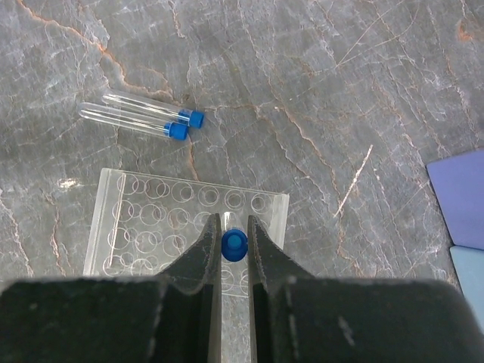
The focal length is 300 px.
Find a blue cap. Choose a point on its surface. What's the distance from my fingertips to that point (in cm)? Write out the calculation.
Where the fingertips would meet: pixel (236, 223), depth: about 14.9 cm
Blue cap: pixel (234, 240), depth: about 12.9 cm
Forward = object depth - fingertip depth = 12.9 - 14.9 = -2.0 cm
Right of the fingertips: about -0.1 cm
Down from the fingertips: about 0.4 cm
Total distance = sqrt(forward^2 + right^2 + down^2) = sqrt((-2.0)^2 + (-0.1)^2 + 0.4^2) = 2.0 cm
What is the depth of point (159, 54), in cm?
24.7
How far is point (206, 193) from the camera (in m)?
0.24
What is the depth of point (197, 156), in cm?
24.2
